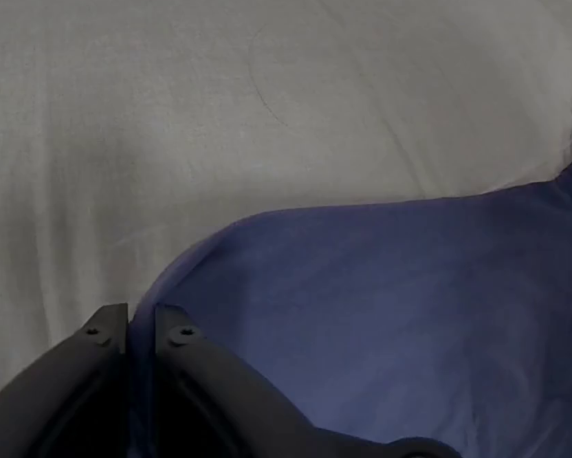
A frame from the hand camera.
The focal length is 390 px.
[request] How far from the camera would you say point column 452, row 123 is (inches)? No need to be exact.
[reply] 12
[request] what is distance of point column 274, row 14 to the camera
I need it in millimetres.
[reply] 295
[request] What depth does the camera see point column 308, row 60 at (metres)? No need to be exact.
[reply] 0.28
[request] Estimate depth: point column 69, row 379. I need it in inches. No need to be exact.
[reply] 3
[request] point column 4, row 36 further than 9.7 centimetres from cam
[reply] yes
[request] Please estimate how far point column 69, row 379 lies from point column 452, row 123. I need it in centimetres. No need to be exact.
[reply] 32
